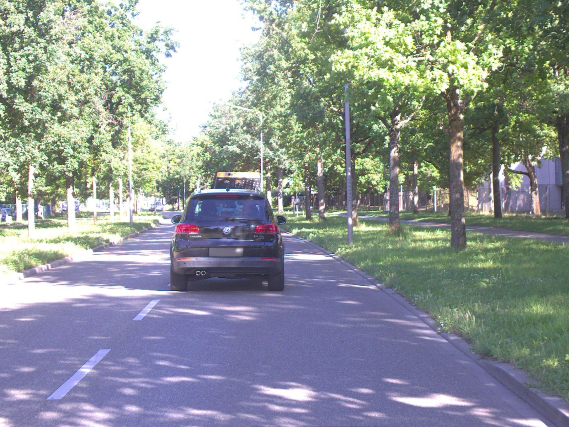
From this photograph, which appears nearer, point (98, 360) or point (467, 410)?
point (467, 410)

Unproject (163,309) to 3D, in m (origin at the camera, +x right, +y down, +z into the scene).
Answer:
(-1.66, 1.31, 16.78)

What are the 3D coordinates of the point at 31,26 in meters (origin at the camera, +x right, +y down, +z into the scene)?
(-6.68, -4.90, 32.21)

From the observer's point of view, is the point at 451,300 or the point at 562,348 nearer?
the point at 562,348

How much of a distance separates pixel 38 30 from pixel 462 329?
72.9 feet

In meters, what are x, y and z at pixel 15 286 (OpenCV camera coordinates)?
(-5.27, 1.41, 23.96)

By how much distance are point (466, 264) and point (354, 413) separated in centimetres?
1606

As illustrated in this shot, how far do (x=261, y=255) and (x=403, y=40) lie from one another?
25.6 feet

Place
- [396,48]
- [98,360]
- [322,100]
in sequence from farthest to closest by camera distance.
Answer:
1. [322,100]
2. [396,48]
3. [98,360]

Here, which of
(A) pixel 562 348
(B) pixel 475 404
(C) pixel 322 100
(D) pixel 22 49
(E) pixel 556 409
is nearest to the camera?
(E) pixel 556 409

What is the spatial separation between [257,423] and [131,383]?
2047 millimetres

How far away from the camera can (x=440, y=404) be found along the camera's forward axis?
30.0ft

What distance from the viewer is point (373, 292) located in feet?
65.0

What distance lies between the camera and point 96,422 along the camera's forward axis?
27.4 feet

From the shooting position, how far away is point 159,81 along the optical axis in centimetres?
5597

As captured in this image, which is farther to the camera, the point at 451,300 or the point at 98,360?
the point at 451,300

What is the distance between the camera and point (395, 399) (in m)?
9.33

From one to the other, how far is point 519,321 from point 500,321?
65 cm

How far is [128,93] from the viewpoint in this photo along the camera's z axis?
55.8 metres

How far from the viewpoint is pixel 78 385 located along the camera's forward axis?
32.9ft

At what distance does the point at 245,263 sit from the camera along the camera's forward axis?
18.5 m

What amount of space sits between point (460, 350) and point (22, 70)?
75.7 ft

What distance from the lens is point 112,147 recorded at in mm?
58792
